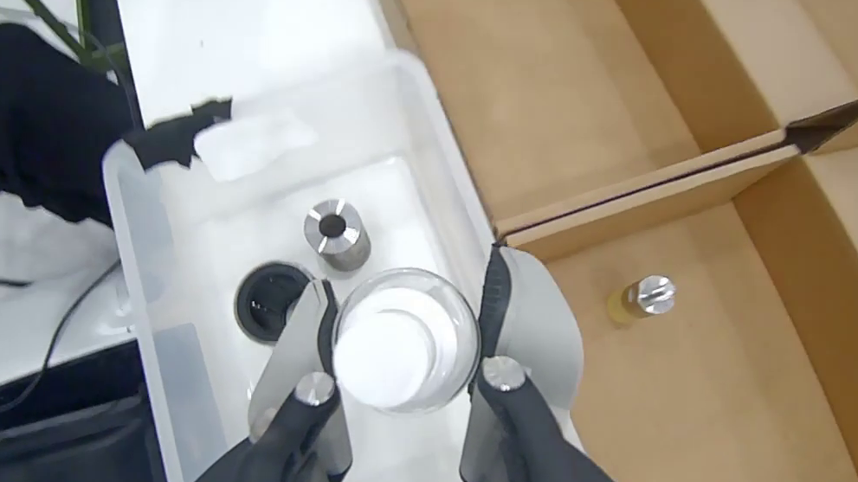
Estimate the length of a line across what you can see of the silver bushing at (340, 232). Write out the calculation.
Actual size: about 3.8 cm
Opposite edges: (318, 255), (359, 214)
Size in pixels = sqrt((359 - 318)^2 + (255 - 214)^2) = 58 px
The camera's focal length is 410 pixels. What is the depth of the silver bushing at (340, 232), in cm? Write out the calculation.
Distance = focal length * actual size / size in pixels = 410 * 3.8 / 58 = 26.9 cm
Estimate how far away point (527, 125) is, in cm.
33.3
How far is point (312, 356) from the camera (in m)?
0.099
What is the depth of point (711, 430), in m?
0.278
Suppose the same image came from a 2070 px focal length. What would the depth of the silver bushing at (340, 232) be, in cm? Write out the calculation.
Distance = focal length * actual size / size in pixels = 2070 * 3.8 / 58 = 135.6 cm
